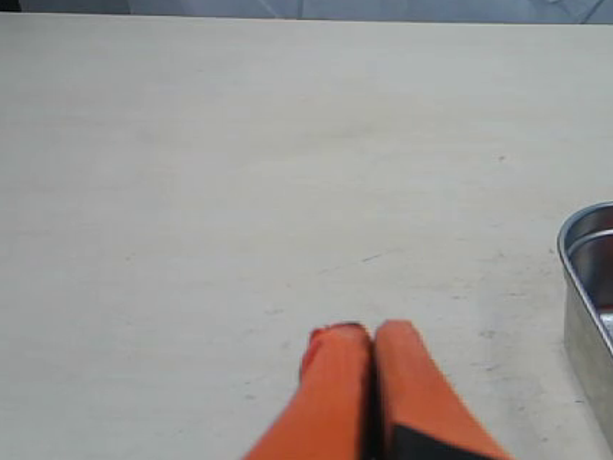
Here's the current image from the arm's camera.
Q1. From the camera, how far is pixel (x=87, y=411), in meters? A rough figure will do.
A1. 0.32

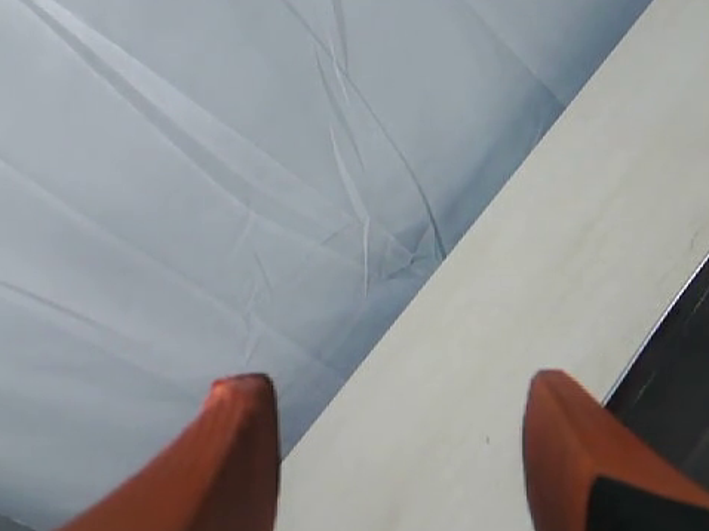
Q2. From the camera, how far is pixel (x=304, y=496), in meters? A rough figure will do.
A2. 0.66

